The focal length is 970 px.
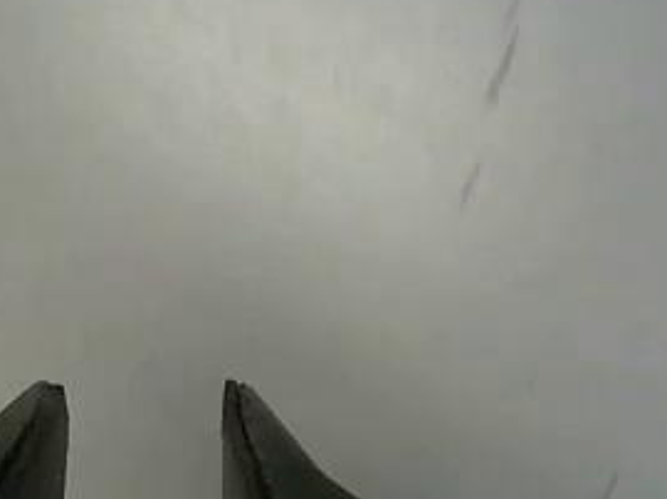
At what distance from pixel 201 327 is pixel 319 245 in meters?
0.05

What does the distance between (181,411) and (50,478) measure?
177 millimetres

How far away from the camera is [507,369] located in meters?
0.31

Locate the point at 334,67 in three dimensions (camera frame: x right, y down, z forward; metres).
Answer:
(0.000, -0.056, 0.306)

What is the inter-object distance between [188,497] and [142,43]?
14.7cm

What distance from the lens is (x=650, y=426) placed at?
1.020 ft

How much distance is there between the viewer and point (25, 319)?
1.005ft

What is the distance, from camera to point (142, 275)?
307mm

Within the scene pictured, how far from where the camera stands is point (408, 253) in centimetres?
30.8

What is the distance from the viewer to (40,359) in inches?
12.07

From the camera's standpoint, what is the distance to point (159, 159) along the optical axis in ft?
1.00

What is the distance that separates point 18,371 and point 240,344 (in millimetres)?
74

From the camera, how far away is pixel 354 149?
30.7cm

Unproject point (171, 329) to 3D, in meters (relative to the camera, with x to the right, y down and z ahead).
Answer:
(-0.052, 0.026, 0.307)

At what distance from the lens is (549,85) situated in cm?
30.8

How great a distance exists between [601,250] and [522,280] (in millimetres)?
25

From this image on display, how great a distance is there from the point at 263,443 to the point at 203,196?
198mm

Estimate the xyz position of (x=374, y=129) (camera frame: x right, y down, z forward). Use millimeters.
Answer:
(12, -37, 307)
